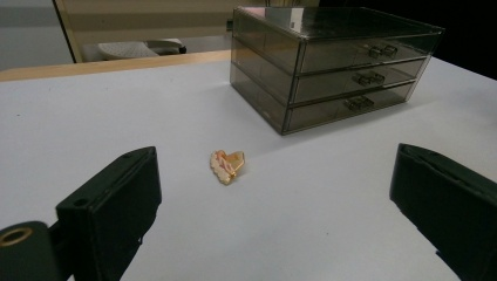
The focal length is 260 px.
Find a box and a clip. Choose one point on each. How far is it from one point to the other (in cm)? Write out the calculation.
Box: pixel (328, 62), depth ≈ 25.3 cm
Clip: pixel (226, 164), depth ≈ 23.0 cm
Offset across the image ≈ 14.1 cm
Depth offset = 25.3 - 23.0 = 2.3 cm
Straight-line distance = √(offset across the image² + depth offset²) = √(14.1² + 2.3²) = 14.3 cm
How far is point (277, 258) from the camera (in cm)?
17.4
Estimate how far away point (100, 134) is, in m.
0.257
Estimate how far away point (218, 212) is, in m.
0.199
